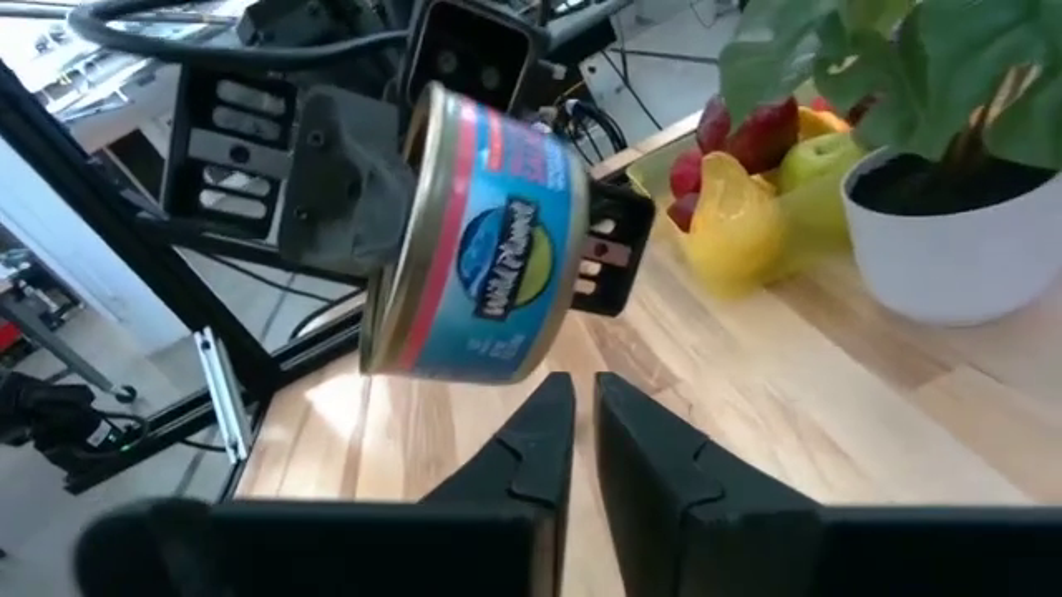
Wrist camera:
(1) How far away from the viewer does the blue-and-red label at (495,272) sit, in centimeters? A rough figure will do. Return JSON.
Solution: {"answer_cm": 13}
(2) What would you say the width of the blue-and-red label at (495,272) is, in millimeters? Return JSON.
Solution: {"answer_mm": 31}
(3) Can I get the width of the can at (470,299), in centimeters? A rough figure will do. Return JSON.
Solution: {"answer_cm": 4}
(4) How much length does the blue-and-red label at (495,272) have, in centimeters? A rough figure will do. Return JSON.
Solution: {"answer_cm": 7}
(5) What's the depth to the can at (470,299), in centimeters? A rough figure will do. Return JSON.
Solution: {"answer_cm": 13}
